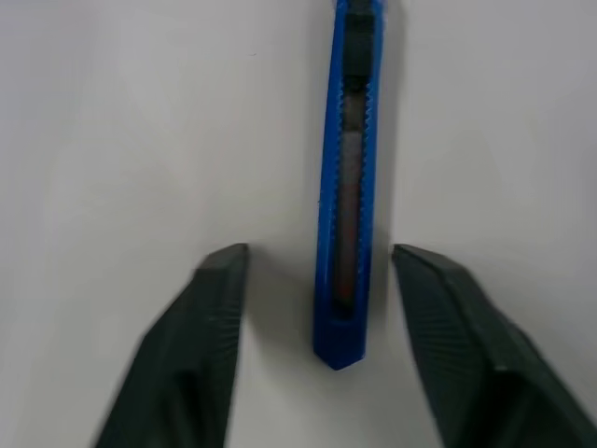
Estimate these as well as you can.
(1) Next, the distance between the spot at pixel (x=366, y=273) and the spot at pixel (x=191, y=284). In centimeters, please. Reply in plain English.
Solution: Looks like 4.6 cm.
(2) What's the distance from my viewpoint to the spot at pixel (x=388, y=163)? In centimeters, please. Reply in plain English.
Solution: 10.3 cm from the camera.
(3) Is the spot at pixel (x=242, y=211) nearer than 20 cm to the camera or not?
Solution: yes
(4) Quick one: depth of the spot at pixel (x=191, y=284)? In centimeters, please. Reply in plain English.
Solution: 7.6 cm.
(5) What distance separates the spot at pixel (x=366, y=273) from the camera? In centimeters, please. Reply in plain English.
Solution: Close to 9.8 cm.
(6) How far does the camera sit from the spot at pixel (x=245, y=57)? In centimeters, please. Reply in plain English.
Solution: I'd estimate 10.8 cm.
